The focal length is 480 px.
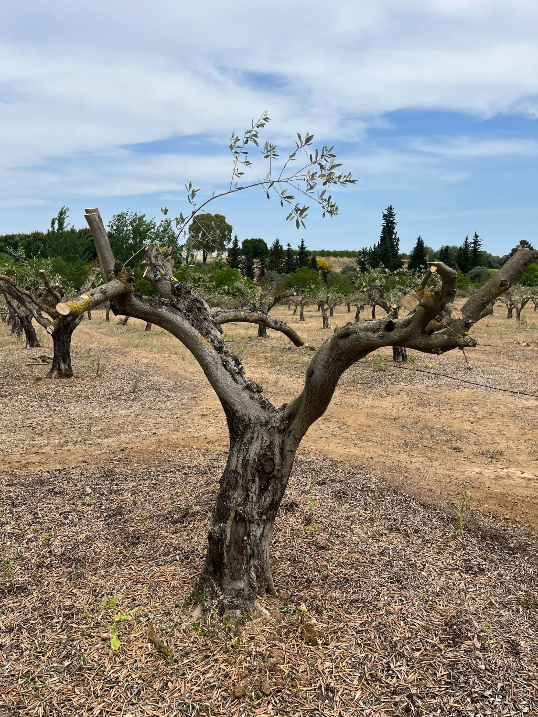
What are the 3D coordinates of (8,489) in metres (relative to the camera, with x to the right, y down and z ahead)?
(-3.70, 1.86, 6.79)

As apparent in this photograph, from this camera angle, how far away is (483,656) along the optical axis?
3.81 metres

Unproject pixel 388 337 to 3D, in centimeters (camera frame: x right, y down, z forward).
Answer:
(87, -16, 350)

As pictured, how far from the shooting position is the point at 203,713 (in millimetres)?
3232

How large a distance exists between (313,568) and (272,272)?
64.5 m

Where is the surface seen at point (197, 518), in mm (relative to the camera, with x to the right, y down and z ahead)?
(-864, 1936, 5785)

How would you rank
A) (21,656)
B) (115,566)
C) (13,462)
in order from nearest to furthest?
(21,656) → (115,566) → (13,462)

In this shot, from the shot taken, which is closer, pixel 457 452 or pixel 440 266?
pixel 440 266

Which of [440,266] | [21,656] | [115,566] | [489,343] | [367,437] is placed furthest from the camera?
[489,343]

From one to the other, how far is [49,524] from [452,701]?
451 cm

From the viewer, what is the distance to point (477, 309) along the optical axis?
331 centimetres

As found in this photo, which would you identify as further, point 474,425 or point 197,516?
point 474,425

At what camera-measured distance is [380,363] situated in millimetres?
18453

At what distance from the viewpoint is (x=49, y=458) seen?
841 centimetres

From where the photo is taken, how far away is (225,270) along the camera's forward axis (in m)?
44.2

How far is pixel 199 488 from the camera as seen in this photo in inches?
263

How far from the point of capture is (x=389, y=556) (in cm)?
512

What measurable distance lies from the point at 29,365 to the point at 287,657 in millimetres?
15980

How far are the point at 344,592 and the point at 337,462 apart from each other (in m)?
3.90

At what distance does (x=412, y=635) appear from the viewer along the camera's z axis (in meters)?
3.96

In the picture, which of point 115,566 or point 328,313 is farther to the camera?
point 328,313

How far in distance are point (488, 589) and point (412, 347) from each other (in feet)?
9.38

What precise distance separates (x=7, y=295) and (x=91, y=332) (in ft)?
31.2
